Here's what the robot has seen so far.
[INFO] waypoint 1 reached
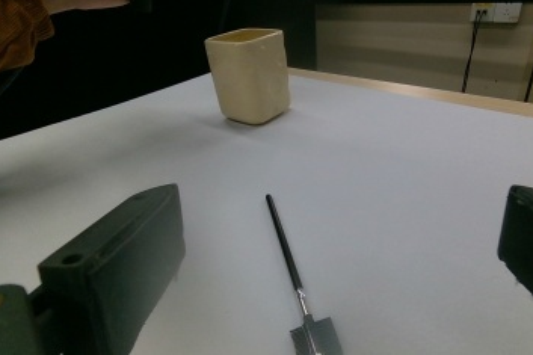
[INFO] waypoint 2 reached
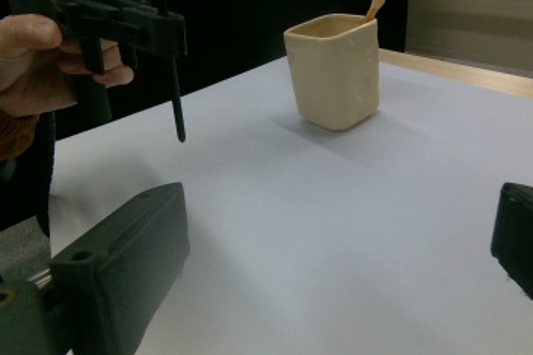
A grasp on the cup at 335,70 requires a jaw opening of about 3.9 inches.
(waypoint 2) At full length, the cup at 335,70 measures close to 5.5 inches.
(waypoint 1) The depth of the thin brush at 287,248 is 9.6 inches.
